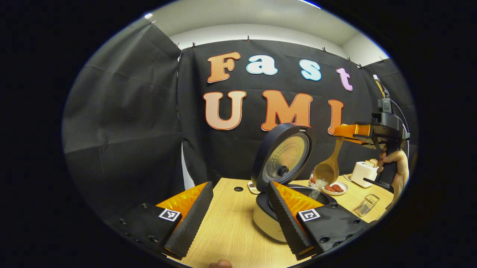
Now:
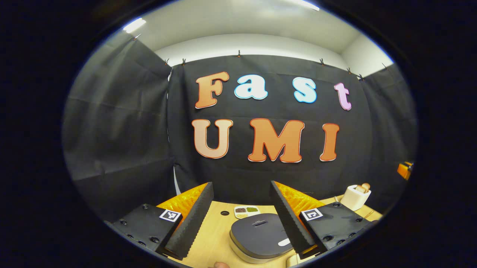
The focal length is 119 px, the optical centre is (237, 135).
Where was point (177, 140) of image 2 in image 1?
[187, 115]
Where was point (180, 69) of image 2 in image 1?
[191, 51]
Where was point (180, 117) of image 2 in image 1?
[190, 93]
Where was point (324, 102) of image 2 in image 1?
[329, 82]
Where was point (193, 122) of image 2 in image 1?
[205, 95]
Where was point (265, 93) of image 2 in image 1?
[275, 70]
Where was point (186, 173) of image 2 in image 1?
[195, 150]
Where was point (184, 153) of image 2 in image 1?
[193, 129]
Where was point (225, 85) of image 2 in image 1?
[237, 62]
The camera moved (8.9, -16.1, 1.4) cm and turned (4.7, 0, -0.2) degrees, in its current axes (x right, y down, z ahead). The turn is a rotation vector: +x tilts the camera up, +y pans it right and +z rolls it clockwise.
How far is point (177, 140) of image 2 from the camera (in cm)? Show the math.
In image 1: (187, 115)
Lens distortion: too large to triangulate
Estimated depth ≈ 89.8 cm
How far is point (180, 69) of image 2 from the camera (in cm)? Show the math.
In image 1: (191, 51)
Lens distortion: too large to triangulate
Estimated depth ≈ 88.1 cm
